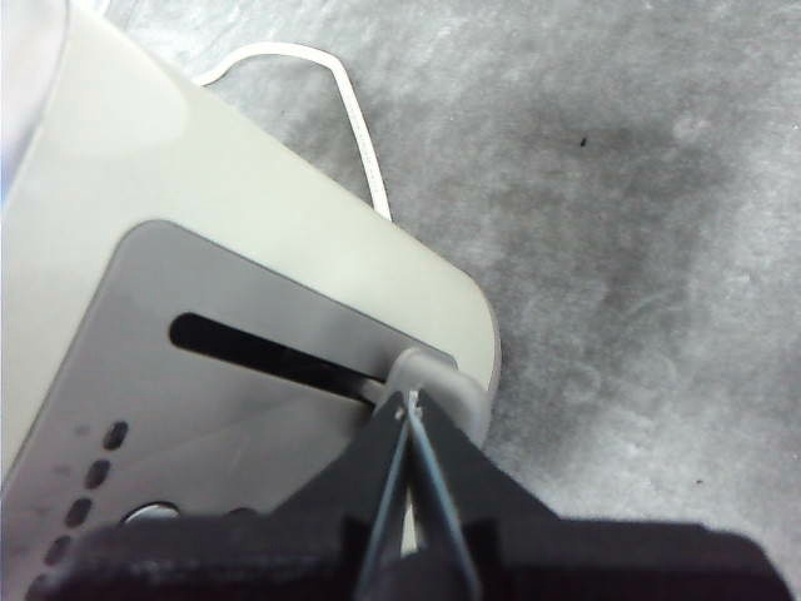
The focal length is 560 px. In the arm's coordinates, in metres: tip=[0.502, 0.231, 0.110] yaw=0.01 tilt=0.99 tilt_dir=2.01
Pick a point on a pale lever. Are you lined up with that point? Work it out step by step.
Pale lever: at (432, 380)
Spot straight below the gripper: (550, 494)
Offset right in the picture ~ 0.000 m
Offset up in the picture ~ 0.015 m
Picture right, in the arm's axes = (cos(yaw), sin(yaw)) = (cos(0.01), sin(0.01)) = (1.000, 0.010)
Picture up, in the arm's axes = (-sin(yaw), cos(yaw)) = (-0.010, 1.000)
Move = offset right * picture right + offset up * picture up = 0.000 * (1.000, 0.010) + 0.015 * (-0.010, 1.000) = (0.000, 0.015) m
Goal = tip + move = (0.502, 0.231) + (0.000, 0.015) = (0.502, 0.246) m
Distance to move = sqrt(0.000**2 + 0.015**2) = 0.015 m
Lined up (within 0.02 m)? 0.015 < 0.02, so yes
